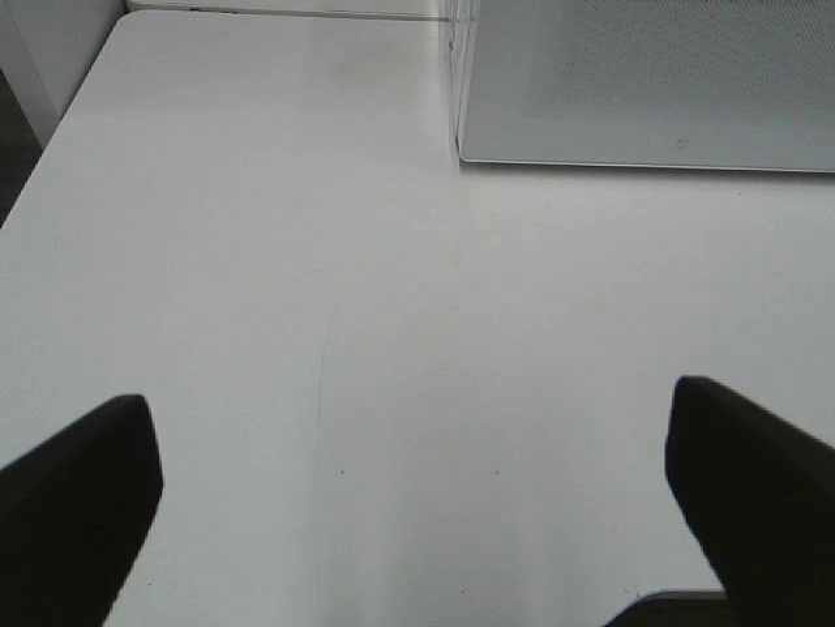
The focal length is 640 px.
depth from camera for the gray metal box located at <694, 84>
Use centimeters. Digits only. 47.5
